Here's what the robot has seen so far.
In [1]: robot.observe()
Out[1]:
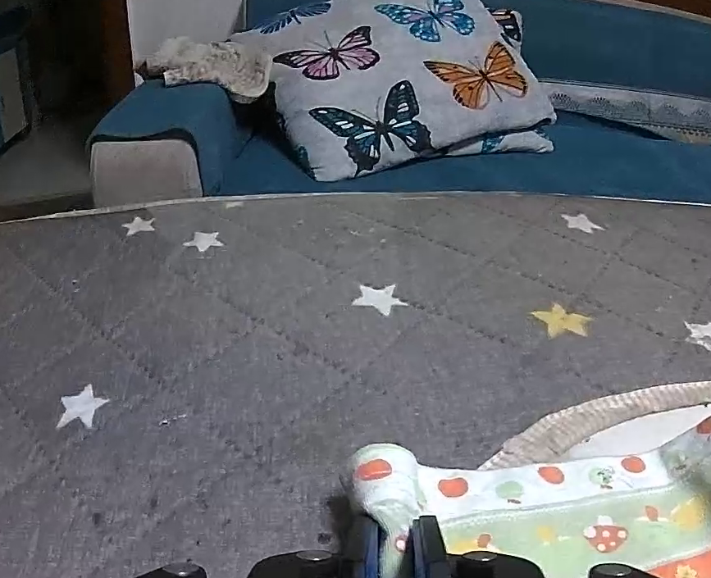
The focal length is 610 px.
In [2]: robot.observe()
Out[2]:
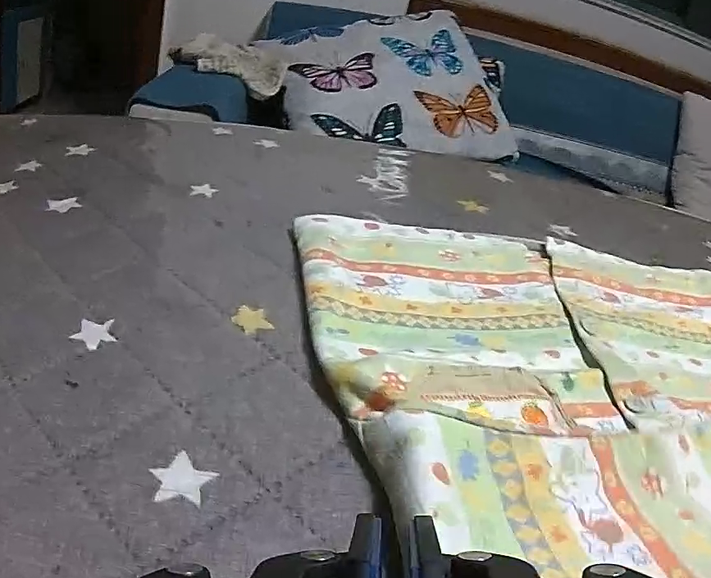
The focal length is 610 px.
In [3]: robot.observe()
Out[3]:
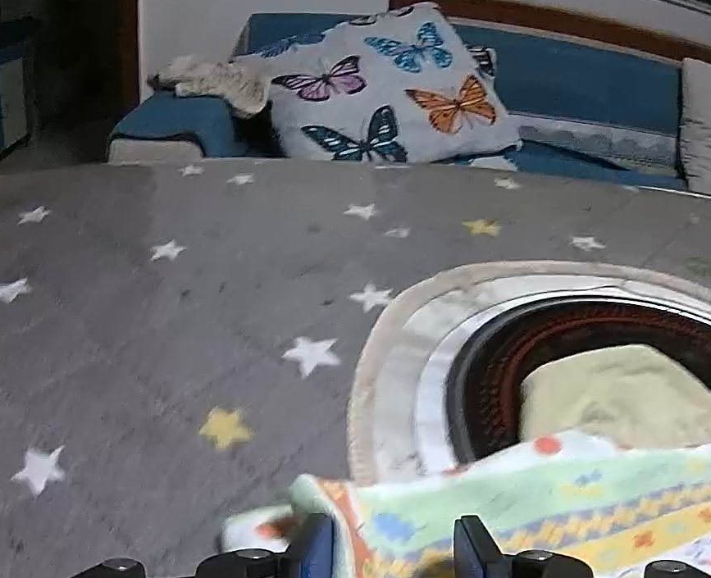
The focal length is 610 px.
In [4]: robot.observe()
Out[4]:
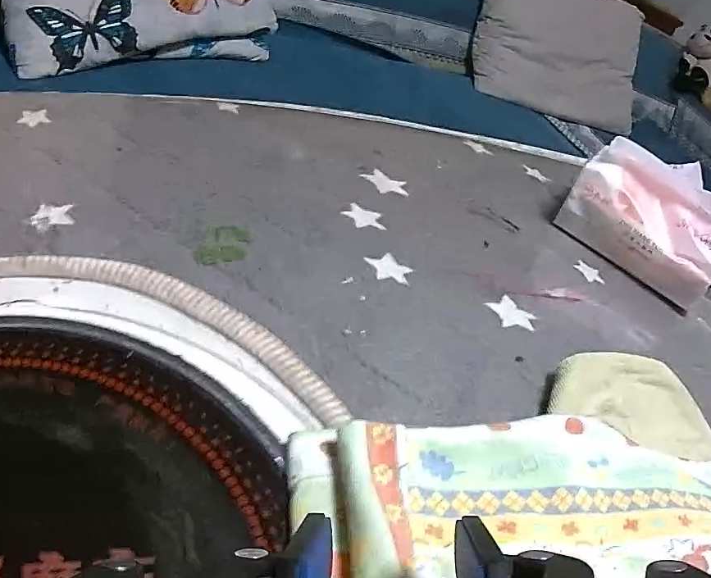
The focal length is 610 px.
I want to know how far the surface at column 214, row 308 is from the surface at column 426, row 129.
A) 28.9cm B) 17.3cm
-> A) 28.9cm
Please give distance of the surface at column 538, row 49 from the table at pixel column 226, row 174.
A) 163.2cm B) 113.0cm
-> A) 163.2cm
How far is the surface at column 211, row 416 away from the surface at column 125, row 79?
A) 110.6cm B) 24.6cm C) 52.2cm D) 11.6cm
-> A) 110.6cm
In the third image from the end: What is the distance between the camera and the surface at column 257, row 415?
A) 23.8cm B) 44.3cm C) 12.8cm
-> A) 23.8cm
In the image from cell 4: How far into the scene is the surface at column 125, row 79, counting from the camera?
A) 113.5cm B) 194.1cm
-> A) 113.5cm
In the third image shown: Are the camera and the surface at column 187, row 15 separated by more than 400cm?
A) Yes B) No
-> B) No
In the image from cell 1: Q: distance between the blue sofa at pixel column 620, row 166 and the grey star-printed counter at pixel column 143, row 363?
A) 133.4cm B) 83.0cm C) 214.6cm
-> A) 133.4cm
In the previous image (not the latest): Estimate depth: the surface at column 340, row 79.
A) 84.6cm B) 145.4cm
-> B) 145.4cm
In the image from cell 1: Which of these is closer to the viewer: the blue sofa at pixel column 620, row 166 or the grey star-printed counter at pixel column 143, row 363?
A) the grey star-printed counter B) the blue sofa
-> A) the grey star-printed counter
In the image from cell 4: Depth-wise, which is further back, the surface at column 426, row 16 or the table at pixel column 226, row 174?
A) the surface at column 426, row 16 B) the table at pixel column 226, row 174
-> A) the surface at column 426, row 16
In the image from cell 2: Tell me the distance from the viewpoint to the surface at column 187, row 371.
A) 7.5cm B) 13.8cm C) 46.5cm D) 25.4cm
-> D) 25.4cm
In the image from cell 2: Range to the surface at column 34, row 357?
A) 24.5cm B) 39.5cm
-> A) 24.5cm
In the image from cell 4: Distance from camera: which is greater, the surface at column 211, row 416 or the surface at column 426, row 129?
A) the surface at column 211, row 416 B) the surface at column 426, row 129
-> B) the surface at column 426, row 129
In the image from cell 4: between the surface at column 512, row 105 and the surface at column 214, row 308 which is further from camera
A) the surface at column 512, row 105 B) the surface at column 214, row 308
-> A) the surface at column 512, row 105
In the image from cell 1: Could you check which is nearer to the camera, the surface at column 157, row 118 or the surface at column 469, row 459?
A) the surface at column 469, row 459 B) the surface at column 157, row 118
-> A) the surface at column 469, row 459
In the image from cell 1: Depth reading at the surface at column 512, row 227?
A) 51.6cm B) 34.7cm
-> B) 34.7cm
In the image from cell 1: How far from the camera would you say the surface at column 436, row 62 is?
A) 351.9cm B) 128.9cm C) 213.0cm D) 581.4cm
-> B) 128.9cm
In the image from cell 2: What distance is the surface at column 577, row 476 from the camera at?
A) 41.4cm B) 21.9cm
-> B) 21.9cm
